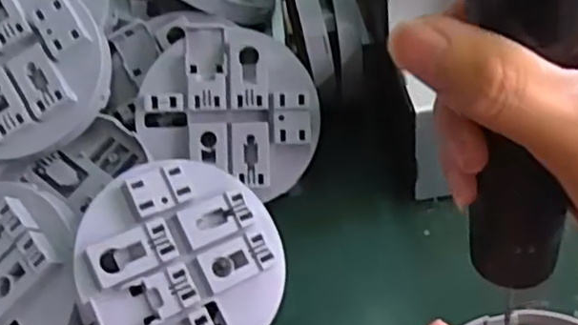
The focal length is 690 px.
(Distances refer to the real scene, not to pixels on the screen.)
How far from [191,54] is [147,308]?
0.146m

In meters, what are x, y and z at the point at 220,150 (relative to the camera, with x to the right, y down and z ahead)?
(-0.039, -0.007, 0.396)

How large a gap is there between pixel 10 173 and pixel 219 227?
0.135m

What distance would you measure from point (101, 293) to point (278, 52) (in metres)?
0.162

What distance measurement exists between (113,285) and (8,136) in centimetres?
11.3

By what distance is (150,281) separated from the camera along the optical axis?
1.075ft

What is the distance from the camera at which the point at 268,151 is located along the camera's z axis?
39.6 centimetres

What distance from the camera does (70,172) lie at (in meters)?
0.395

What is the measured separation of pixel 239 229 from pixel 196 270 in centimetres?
3.2

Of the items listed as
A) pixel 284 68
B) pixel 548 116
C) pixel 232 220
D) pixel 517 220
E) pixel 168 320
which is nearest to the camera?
pixel 548 116

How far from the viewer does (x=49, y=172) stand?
1.296ft

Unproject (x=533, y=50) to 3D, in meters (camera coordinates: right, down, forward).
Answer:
(0.066, -0.030, 0.182)

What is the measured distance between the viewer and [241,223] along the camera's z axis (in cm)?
35.6

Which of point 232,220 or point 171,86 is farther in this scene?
point 171,86

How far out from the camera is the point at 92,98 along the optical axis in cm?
38.7

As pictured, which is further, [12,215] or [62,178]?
[62,178]

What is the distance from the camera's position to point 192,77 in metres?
0.392

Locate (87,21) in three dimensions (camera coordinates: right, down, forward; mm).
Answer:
(-112, -79, 388)

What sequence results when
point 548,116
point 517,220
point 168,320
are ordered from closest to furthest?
point 548,116
point 517,220
point 168,320

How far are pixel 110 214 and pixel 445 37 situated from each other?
206 mm

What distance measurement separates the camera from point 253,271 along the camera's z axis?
0.349 metres

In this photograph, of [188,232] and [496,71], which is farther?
[188,232]

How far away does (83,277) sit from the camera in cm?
32.3
